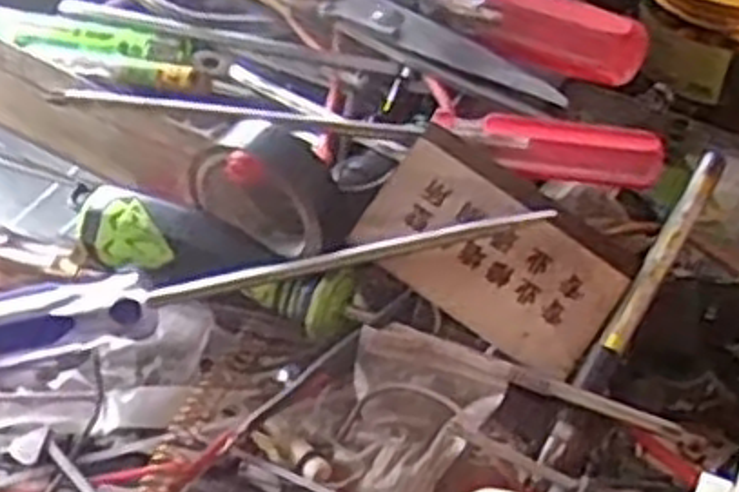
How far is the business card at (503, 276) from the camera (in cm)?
38.5
